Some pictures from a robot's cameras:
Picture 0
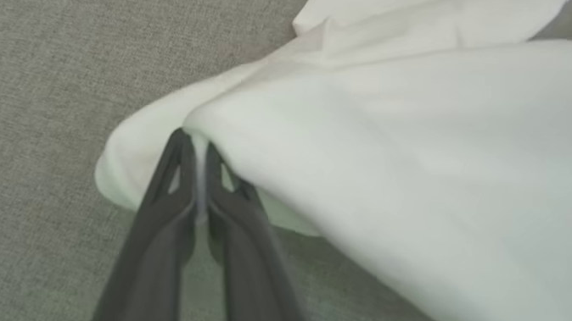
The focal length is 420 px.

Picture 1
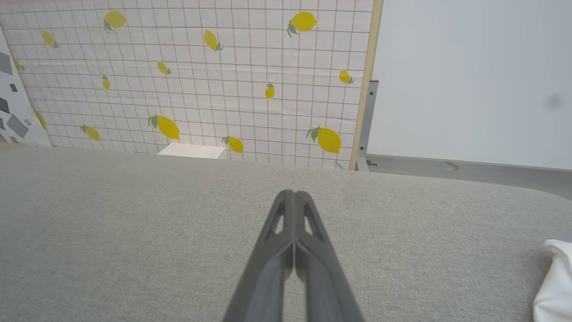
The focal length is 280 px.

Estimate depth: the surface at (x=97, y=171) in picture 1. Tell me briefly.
Approximately 44.0 cm.
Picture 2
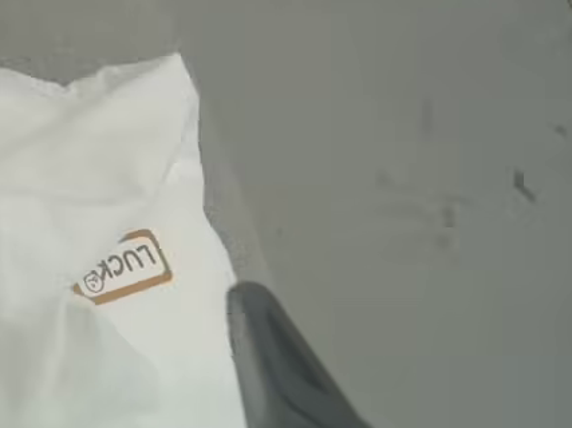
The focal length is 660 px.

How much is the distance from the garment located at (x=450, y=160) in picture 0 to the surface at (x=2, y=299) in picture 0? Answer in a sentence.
The distance is about 16.7 cm.
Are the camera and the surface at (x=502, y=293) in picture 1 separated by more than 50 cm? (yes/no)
no
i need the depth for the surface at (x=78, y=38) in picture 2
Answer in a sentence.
It's 27.9 cm away.
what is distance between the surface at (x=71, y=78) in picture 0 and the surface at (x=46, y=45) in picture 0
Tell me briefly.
~2.3 cm
